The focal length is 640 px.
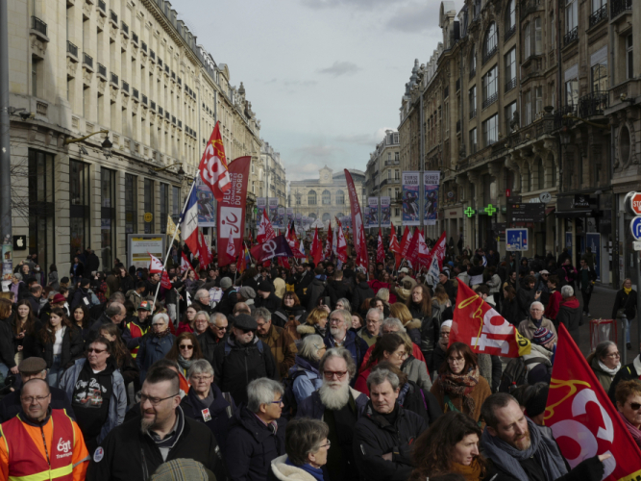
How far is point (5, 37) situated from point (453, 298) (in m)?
12.0

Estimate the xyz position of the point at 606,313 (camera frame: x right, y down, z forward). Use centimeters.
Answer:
(824, 209, 1851)

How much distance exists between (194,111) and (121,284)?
45.4 meters

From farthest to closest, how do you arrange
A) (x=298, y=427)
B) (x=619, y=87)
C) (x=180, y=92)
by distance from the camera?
(x=180, y=92) → (x=619, y=87) → (x=298, y=427)

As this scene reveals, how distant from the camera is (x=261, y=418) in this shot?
4300 mm

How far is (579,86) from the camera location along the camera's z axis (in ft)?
90.4

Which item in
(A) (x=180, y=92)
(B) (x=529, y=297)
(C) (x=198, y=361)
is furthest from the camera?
(A) (x=180, y=92)

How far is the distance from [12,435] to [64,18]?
2712 cm

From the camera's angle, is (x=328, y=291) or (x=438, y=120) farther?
(x=438, y=120)

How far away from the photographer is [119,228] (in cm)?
3527

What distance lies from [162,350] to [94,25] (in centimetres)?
2869

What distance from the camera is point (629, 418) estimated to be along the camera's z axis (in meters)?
4.36

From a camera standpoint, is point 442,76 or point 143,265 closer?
point 143,265

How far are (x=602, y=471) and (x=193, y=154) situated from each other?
58.1 m

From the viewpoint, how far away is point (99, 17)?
32.2 metres

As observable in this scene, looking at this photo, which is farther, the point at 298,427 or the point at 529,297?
the point at 529,297

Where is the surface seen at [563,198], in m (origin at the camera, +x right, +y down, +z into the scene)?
(10.54, -1.81, 27.87)

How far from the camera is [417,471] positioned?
3307mm

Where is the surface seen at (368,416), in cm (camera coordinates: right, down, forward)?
(31, 112, 412)

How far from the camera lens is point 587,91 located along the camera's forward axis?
88.0ft

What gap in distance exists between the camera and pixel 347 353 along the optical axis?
511cm

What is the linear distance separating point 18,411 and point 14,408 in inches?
2.7

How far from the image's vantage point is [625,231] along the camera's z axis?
2335 centimetres
